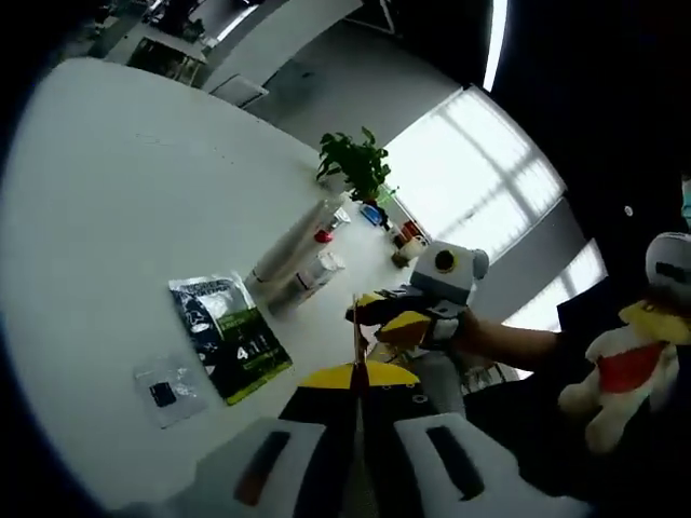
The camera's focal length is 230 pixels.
Operator: Which sits further from the lens, pixel <463, 202> or the potted plant at <355, 162>?
Robot: pixel <463, 202>
Operator: Which sits further from the lens, pixel <397, 181> or pixel <173, 291>?
Robot: pixel <397, 181>
Operator: Which sits further from the lens, pixel <486, 268> or pixel <188, 359>?
Robot: pixel <486, 268>
Operator: Which sits further from the lens, pixel <451, 392> or pixel <269, 414>?
Robot: pixel <451, 392>
Operator: What's the spatial distance between pixel <463, 202> and the potted plant at <355, 162>?
Robot: about 70.7 inches
Operator: For the log: distance between pixel <486, 268> and pixel <269, 414>?
Robot: about 12.5 inches
